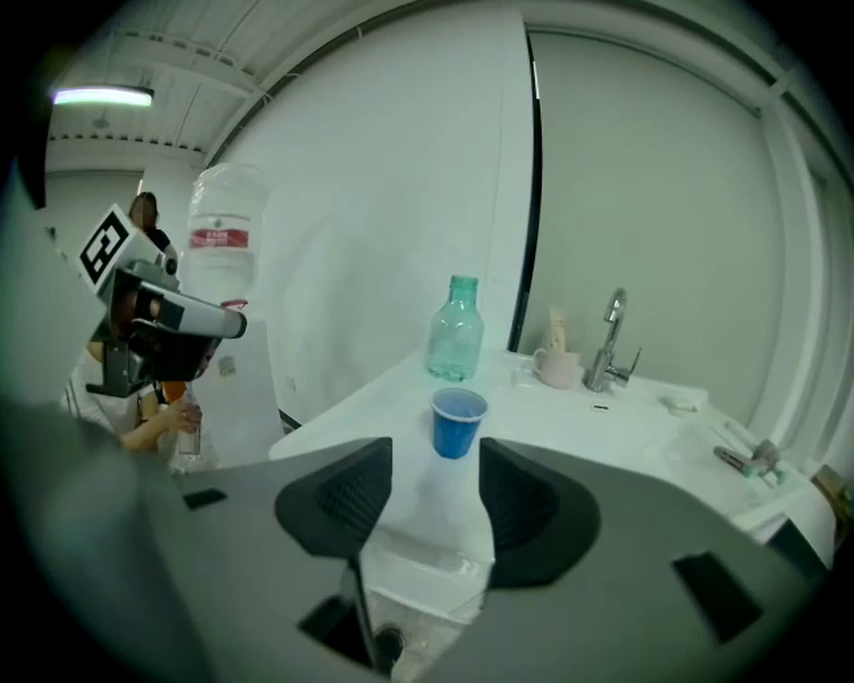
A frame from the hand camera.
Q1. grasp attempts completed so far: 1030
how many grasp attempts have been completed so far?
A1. 1030 grasp attempts have been completed so far.

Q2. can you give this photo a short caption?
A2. gripper reaching toward a washbasin counter

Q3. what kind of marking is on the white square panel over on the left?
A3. a black and white square marker pattern

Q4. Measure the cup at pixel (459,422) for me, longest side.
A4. Roughly 94 mm.

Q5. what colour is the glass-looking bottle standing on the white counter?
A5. it's a see-through teal green.

